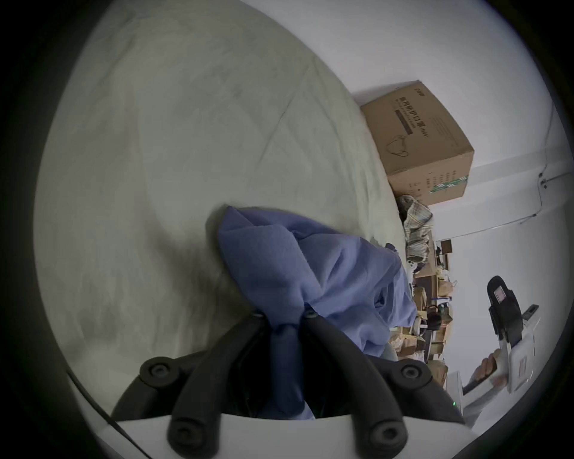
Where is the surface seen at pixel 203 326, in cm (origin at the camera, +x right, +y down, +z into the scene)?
(-4.8, 5.5, 7.9)

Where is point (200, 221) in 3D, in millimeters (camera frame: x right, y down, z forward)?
(-51, -5, 90)

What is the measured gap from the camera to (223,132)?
4.22 inches

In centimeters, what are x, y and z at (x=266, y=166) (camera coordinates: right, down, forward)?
(-1.7, -5.2, 13.3)

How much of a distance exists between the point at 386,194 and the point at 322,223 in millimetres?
486

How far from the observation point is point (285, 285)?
0.296 ft

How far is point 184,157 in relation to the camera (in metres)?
0.085

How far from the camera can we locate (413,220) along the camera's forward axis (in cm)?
73.5

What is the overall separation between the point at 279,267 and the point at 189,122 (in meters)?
0.112

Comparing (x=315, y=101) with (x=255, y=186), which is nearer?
(x=255, y=186)

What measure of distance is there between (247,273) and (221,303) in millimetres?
25

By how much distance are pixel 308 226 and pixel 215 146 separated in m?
0.098

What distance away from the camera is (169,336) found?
0.064m

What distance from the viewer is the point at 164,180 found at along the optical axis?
7.7cm

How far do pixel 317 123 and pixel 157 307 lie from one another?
28.6cm

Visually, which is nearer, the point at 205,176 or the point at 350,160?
the point at 205,176

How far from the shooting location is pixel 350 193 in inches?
9.82

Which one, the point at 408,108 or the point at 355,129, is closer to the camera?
the point at 355,129

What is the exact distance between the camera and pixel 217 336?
84mm

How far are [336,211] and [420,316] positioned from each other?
1575 millimetres

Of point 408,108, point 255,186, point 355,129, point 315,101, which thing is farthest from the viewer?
point 408,108

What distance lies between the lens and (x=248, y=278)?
0.307 feet

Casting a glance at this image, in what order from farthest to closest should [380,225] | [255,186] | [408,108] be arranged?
1. [408,108]
2. [380,225]
3. [255,186]
